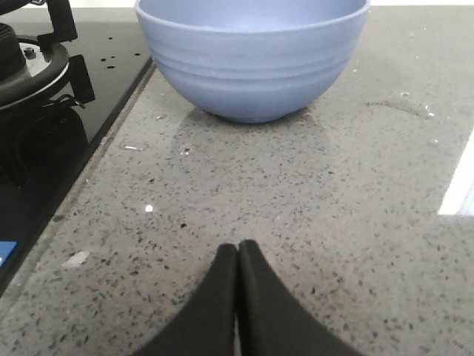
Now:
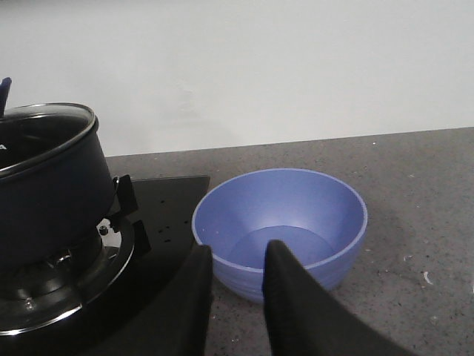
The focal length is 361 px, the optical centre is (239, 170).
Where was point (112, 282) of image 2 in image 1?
[32, 96]
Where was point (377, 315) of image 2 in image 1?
[364, 137]
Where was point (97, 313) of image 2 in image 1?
[5, 120]
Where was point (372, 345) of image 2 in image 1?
on the gripper
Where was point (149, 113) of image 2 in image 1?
out of view
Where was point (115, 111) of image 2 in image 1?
out of view
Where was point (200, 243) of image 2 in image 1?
[143, 19]
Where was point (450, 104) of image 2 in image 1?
out of view
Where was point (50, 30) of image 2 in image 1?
out of view
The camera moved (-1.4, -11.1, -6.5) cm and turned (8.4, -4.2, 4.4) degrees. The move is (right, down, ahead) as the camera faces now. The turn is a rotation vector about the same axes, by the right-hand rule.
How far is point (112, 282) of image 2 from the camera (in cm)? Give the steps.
In image 1: (32, 96)
Lens distortion: small
Without the rotation = (32, 96) rotated by (-8.4, 4.2, -4.4) degrees = (66, 166)
Parallax in y = 166 - 282 = -116 px
Pixels from centre = 166 - 170 = -4 px
Depth = (focal length * move down - pixels from centre * move ahead) / parallax = (361 * (-11.1) - (-4) * (-6.5)) / (-116) = (-4007.1 - 26) / (-116) = -4033.1 / (-116) = 34.8 cm
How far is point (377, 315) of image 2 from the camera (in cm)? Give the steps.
In image 1: (364, 137)
Lens distortion: small
Without the rotation = (364, 137) rotated by (-8.4, 4.2, -4.4) degrees = (393, 179)
Parallax in y = 179 - 315 = -136 px
Pixels from centre = 179 - 170 = 9 px
Depth = (focal length * move down - pixels from centre * move ahead) / parallax = (361 * (-11.1) - 9 * (-6.5)) / (-136) = (-4007.1 - (-58.5)) / (-136) = -3948.6 / (-136) = 29.0 cm
